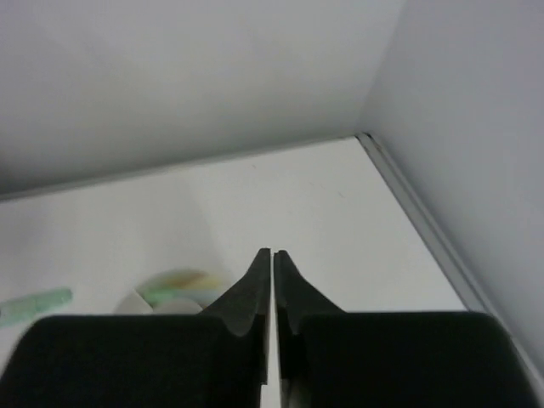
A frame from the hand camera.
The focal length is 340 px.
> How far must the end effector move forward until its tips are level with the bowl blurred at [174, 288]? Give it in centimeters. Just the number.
9.2
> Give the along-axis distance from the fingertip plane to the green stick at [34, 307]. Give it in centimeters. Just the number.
9.6
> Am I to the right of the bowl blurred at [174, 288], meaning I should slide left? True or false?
True
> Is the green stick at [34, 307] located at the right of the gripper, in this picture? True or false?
False
